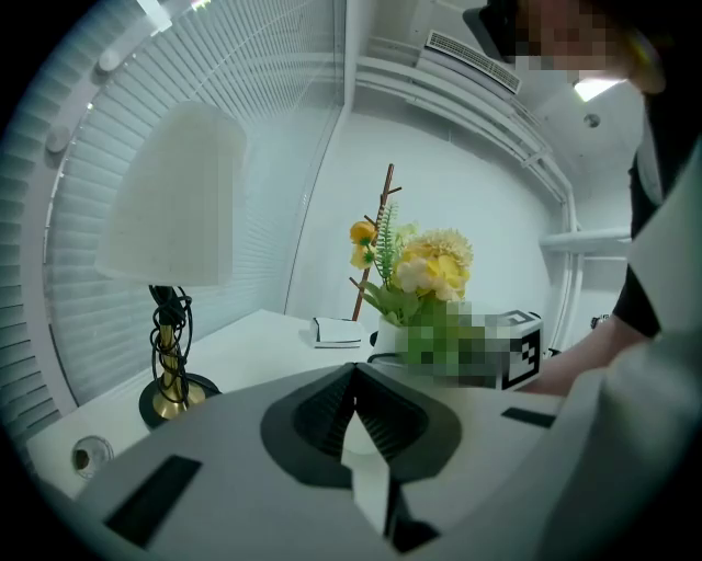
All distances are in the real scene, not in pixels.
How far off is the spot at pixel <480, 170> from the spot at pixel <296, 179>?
191.3 cm.
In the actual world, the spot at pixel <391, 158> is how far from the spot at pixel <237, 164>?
138.3 cm.
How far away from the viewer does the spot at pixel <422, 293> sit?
16.2 cm.
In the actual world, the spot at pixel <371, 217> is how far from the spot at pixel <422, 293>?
123.1 cm.
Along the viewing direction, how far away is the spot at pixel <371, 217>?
127.6 cm.
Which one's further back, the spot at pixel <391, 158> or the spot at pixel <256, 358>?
The spot at pixel <391, 158>.
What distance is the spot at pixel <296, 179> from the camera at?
78.8 cm.
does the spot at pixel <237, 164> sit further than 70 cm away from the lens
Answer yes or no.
No.
